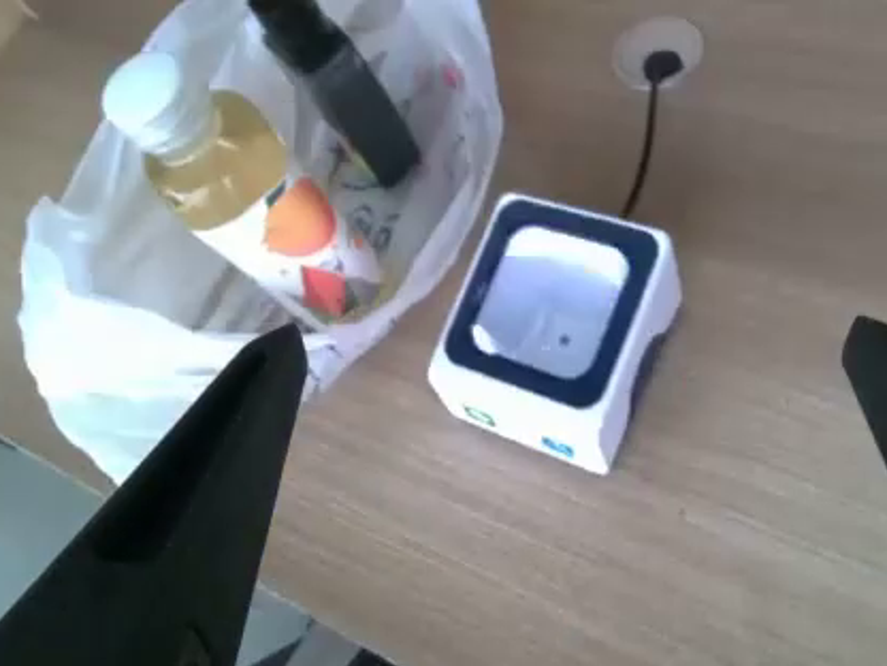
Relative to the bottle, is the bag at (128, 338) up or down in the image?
down

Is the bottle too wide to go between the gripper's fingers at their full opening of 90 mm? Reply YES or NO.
NO

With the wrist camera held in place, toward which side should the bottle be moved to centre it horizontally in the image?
right

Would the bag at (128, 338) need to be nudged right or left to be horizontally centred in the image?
right

